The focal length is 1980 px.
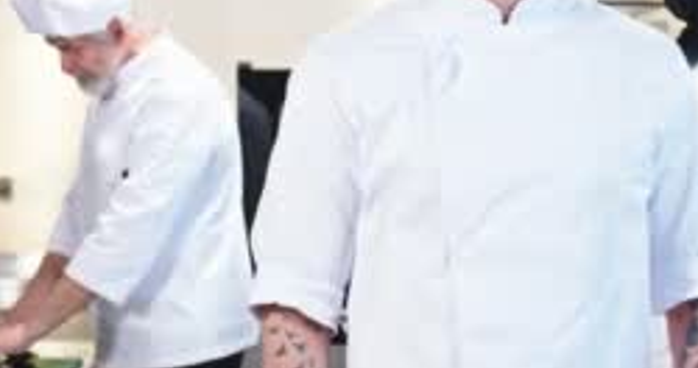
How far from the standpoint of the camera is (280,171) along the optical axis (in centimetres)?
194

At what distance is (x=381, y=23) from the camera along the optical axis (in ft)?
6.46

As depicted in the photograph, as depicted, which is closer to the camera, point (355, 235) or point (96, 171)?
point (355, 235)

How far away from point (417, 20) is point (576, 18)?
0.52 ft

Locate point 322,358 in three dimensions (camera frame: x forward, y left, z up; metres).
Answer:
(1.94, 0.03, -0.17)

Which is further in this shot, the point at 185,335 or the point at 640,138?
the point at 185,335

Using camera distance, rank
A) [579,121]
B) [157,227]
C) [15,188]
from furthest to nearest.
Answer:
[15,188], [157,227], [579,121]

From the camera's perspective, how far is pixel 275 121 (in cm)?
618

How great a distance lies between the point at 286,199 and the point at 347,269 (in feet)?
0.31

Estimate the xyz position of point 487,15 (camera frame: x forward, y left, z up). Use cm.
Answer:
(193, -14, 17)

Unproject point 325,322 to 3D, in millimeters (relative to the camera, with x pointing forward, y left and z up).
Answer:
(1927, 23, -134)

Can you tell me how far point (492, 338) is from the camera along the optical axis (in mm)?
1857

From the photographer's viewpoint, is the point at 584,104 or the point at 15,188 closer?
the point at 584,104

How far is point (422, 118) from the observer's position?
74.8 inches

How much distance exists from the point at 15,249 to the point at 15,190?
0.19 m

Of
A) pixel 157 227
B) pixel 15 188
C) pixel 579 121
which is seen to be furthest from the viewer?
pixel 15 188

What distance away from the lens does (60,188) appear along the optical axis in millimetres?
6578

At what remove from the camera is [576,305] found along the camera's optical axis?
6.12ft

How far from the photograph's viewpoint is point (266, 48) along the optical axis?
658 cm

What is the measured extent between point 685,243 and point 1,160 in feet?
15.8

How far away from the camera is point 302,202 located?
193cm

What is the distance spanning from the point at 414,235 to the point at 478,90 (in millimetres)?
152

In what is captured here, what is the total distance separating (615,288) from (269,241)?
339 mm
